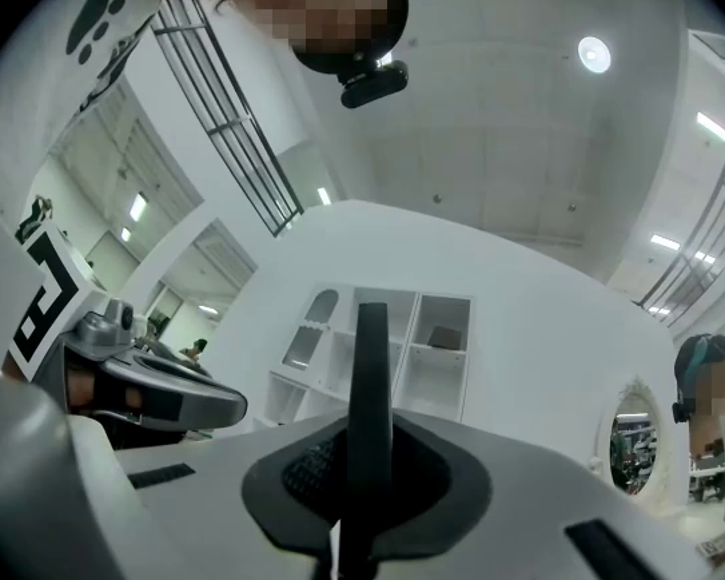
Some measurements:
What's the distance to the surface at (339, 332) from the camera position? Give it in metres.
1.16 m.

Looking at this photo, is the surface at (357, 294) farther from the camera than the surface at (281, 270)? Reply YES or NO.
NO.

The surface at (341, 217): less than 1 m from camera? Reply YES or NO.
NO.

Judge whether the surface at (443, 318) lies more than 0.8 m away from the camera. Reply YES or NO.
YES.

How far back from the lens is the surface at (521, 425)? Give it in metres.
0.74 m.

